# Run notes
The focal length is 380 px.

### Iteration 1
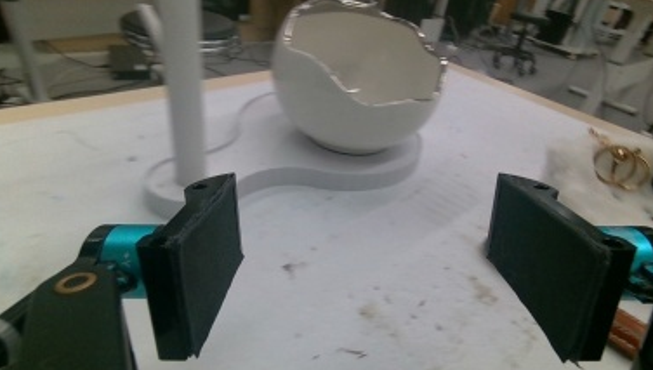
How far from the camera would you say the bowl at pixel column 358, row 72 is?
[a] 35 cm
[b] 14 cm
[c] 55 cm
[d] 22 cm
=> [a] 35 cm
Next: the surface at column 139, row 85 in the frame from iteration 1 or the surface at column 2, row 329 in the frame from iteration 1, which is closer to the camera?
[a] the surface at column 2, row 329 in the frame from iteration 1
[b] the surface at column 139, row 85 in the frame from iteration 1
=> [a] the surface at column 2, row 329 in the frame from iteration 1
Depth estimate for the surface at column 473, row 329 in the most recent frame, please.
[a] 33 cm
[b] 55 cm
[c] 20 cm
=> [c] 20 cm

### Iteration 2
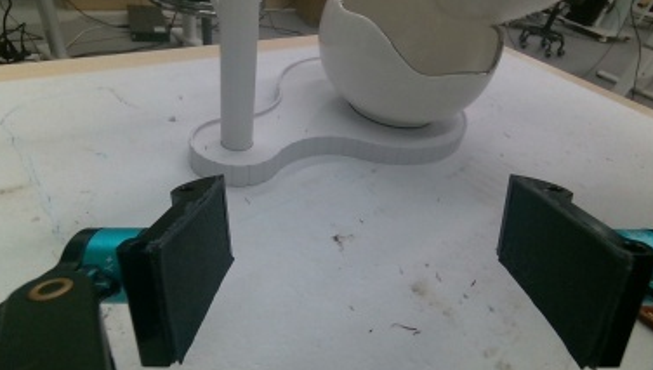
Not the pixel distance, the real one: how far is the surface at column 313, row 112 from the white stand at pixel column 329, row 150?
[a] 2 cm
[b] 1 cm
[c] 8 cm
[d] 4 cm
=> [d] 4 cm
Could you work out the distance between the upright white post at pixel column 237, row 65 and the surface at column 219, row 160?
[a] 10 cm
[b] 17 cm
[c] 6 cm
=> [c] 6 cm
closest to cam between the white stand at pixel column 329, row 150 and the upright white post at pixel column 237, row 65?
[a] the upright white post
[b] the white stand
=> [a] the upright white post
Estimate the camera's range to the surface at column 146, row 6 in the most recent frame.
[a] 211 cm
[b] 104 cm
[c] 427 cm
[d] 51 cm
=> [a] 211 cm
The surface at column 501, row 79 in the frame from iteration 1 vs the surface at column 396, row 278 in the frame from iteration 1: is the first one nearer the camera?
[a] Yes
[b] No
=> [b] No
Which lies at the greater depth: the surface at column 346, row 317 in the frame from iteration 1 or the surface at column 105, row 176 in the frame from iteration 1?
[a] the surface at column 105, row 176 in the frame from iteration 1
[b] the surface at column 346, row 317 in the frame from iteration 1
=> [a] the surface at column 105, row 176 in the frame from iteration 1
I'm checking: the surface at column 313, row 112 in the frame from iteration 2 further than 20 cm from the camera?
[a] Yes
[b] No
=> [a] Yes
